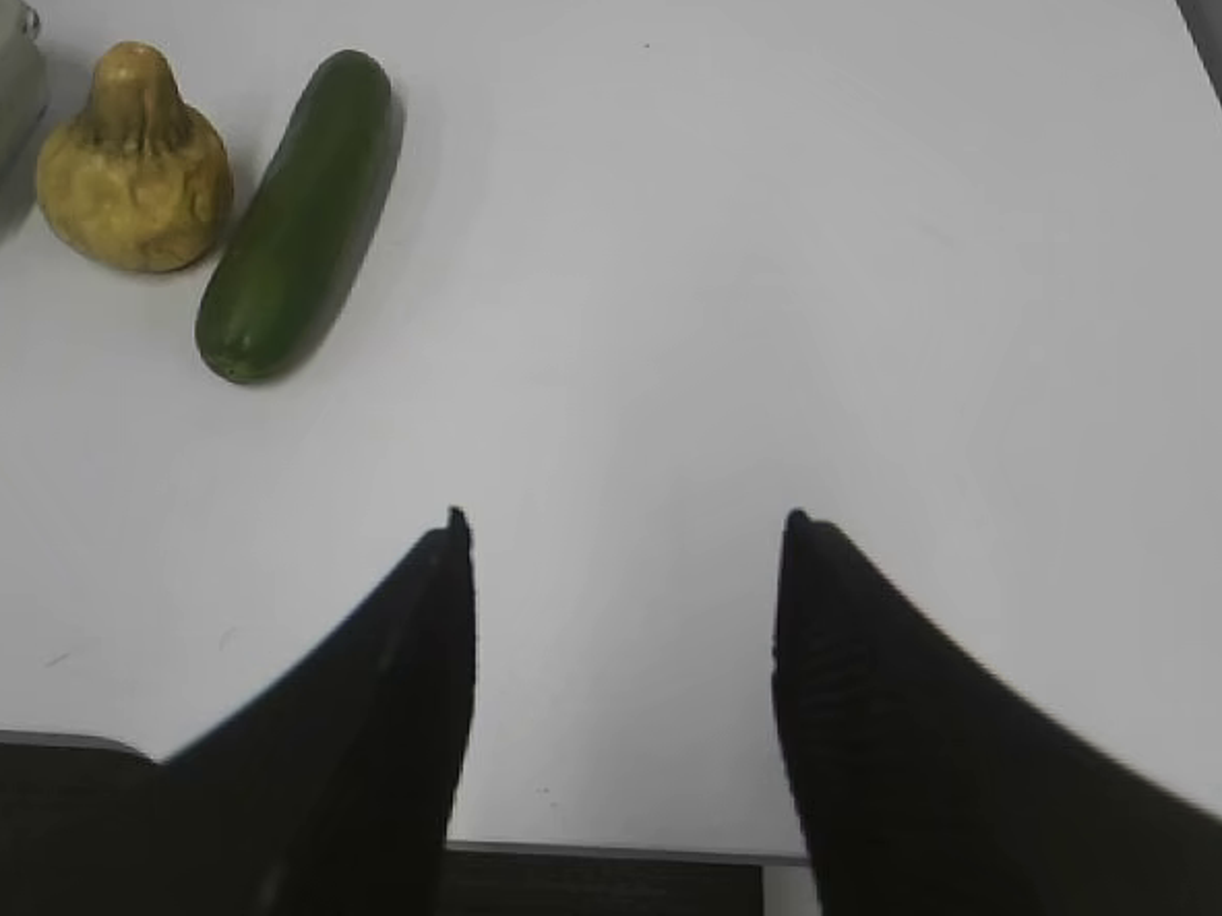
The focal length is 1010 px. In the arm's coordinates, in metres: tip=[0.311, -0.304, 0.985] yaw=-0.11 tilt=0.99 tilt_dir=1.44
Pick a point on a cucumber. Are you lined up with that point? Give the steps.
Cucumber: at (276, 290)
Going straight down, the gripper lands at: (588, 861)
Error right in the image ≈ -0.117 m
Error up in the image ≈ 0.189 m
Image right, in the arm's axes = (cos(yaw), sin(yaw)) = (cos(-0.11), sin(-0.11)) = (0.994, -0.110)
Image up, in the arm's axes = (-sin(yaw), cos(yaw)) = (0.110, 0.994)
Move = error right · image right + error up · image up = -0.117 · (0.994, -0.110) + 0.189 · (0.110, 0.994) = (-0.096, 0.201) m
New position = tip + move = (0.311, -0.304) + (-0.096, 0.201) = (0.215, -0.103) m
Distance to move = √((-0.096)² + 0.201²) = 0.223 m
Lined up (within 0.02 m)? 0.223 ≥ 0.02, so no
